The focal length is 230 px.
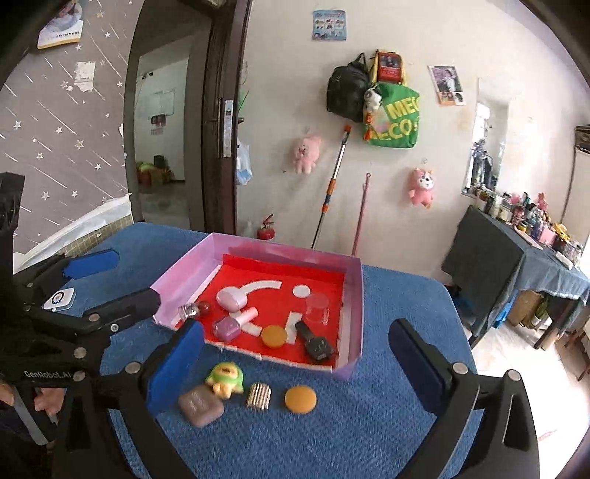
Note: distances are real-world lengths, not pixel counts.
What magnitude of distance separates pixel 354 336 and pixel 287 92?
4.702 ft

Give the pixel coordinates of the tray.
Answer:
(184,273)

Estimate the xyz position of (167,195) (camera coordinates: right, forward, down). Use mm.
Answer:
(-2181, 3305, -1031)

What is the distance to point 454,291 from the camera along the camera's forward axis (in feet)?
4.948

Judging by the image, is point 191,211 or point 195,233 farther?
point 191,211

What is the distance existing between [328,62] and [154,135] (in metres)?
4.067

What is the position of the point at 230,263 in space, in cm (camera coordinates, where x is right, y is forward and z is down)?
(-13.9, 46.7, 1.6)

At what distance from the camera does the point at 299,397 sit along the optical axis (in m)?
0.232

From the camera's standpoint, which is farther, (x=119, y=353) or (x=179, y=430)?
(x=119, y=353)

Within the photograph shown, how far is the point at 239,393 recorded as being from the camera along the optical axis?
24.3 centimetres

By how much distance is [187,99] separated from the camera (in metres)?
1.239

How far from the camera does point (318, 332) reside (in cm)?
34.1

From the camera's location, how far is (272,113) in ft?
4.089

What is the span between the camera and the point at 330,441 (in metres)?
0.193

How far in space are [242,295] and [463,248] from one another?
4.898 feet

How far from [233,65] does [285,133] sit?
27.75 inches

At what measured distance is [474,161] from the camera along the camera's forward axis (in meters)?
1.058

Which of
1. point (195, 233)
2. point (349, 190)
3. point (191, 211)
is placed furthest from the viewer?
point (191, 211)
